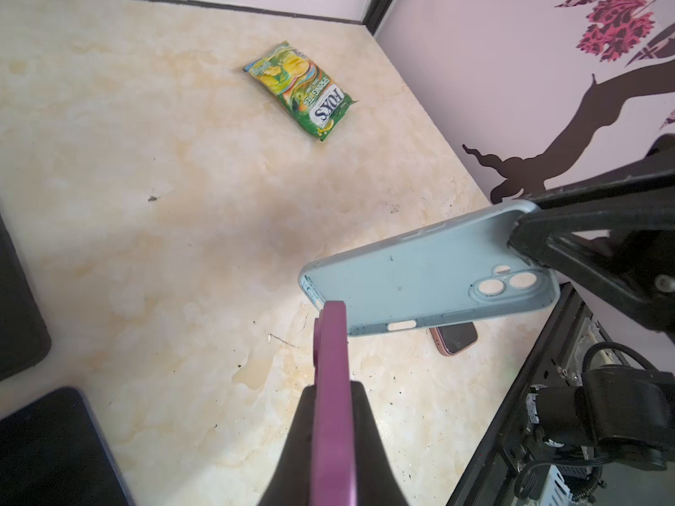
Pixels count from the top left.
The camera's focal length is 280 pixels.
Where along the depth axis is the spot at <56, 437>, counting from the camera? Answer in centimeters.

Close to 19.0 centimeters.

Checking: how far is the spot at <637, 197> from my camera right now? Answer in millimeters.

About 120 millimeters.

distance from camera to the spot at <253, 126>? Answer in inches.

That's 15.0 inches.

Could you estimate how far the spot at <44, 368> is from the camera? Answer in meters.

The spot at <44, 368> sits about 0.205 meters away.

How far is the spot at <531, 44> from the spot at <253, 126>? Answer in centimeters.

I'd say 52.8 centimeters.

